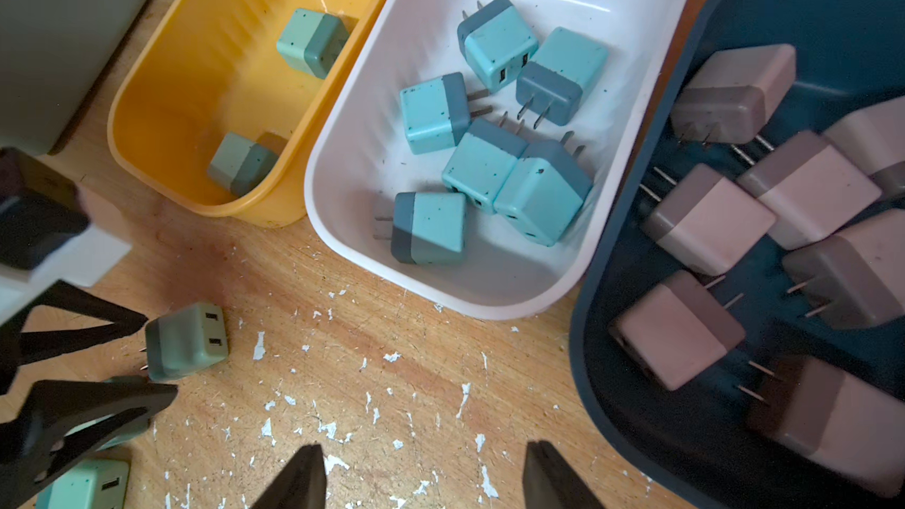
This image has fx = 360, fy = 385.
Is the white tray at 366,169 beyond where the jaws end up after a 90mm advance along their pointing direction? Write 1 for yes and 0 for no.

1

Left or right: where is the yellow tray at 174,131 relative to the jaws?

Left.

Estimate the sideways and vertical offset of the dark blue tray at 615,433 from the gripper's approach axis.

77mm right, 36mm down.

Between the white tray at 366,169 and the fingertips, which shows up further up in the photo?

The white tray at 366,169.

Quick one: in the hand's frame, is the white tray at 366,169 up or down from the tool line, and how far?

26mm up.

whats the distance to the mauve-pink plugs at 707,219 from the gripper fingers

190mm.

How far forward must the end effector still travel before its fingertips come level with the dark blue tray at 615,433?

38mm.

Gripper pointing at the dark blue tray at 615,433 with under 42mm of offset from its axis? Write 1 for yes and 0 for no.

0

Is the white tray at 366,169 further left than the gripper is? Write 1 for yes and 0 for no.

1

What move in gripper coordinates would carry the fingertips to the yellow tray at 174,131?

210mm left, 44mm up, 245mm forward.

